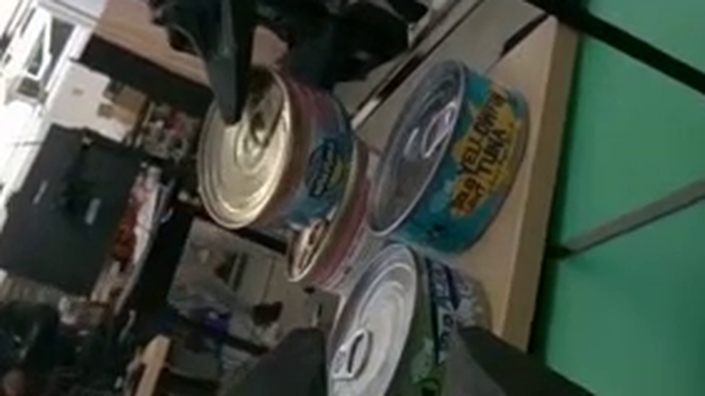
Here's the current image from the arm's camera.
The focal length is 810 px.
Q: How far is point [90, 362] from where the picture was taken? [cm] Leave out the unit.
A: 312
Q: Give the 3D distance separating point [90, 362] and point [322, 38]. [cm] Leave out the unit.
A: 293
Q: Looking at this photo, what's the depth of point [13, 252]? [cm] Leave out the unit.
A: 312
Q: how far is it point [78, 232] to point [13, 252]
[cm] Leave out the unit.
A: 26
